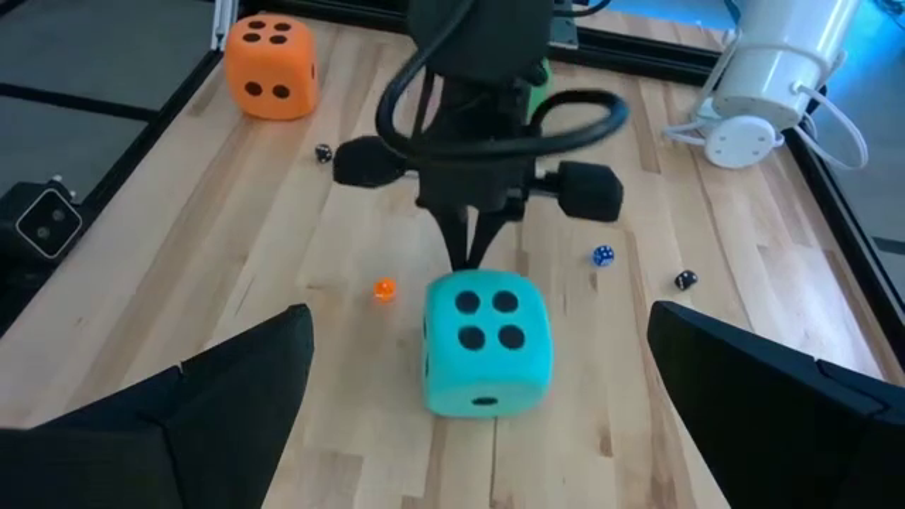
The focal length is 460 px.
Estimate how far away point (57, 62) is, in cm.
182.9
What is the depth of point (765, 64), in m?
0.48
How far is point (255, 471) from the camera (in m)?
0.08
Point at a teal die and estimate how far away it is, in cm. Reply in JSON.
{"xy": [488, 338], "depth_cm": 27.0}
